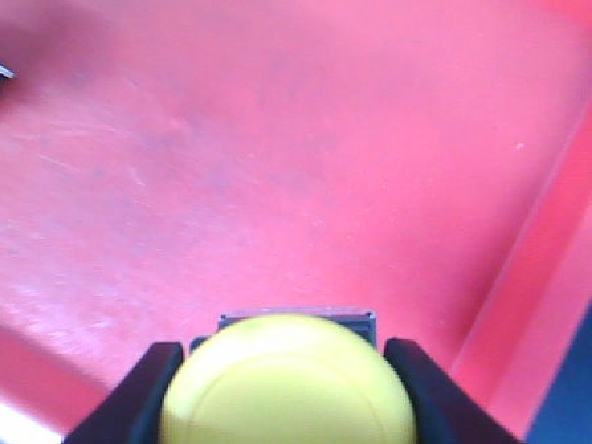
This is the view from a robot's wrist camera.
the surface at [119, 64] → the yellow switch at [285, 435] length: 8.8 inches
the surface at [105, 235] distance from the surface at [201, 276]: 1.7 inches
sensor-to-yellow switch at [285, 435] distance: 3.5 inches
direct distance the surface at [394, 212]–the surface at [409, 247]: 0.6 inches
